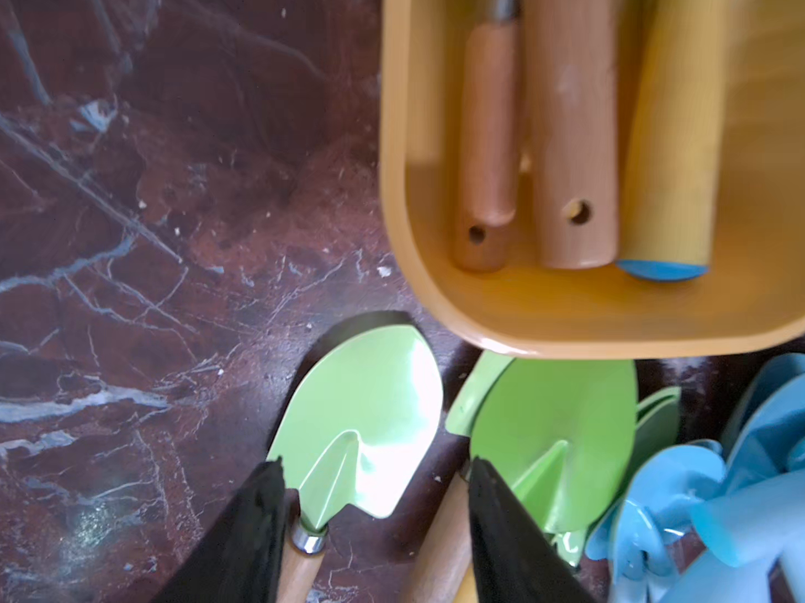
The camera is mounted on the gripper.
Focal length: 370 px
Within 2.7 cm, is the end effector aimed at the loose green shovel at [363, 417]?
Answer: No.
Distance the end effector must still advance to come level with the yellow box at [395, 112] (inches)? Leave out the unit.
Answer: 1.2
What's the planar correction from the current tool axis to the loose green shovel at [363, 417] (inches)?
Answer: 0.2 left, 2.0 down
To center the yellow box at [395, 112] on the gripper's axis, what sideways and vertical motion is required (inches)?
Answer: 0.2 right, 3.1 up
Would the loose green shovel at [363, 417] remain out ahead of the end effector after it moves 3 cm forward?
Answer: Yes.
